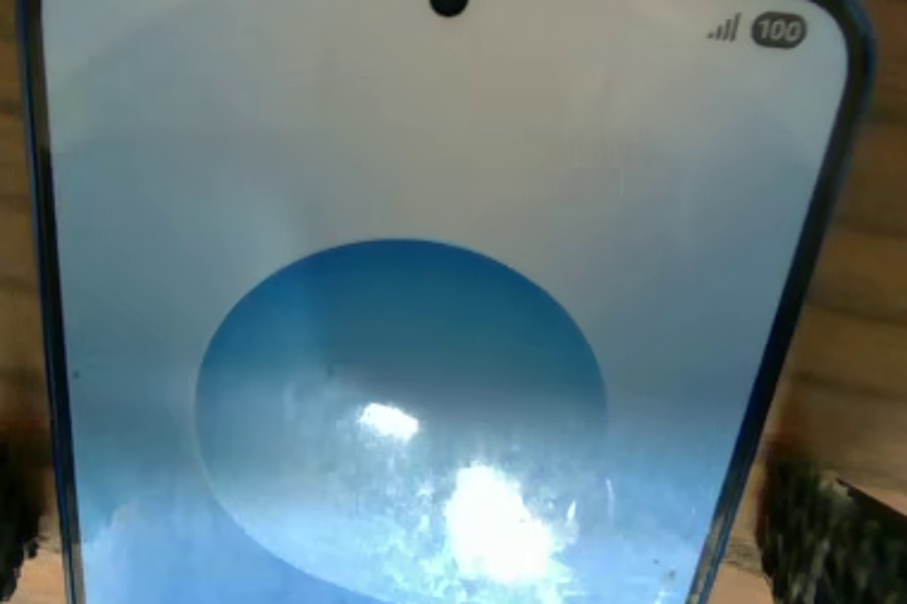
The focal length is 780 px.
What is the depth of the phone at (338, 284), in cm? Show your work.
Real span ≈ 8.1 cm
Edges: (41, 284), (805, 284)
Span in pixels = 805 − 41 = 764 px
Distance = focal length × real span / span in pixels = 780 × 8.1 / 764 = 8.3 cm
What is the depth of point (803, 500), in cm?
9.0
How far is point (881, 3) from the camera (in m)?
0.07
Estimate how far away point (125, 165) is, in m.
0.08
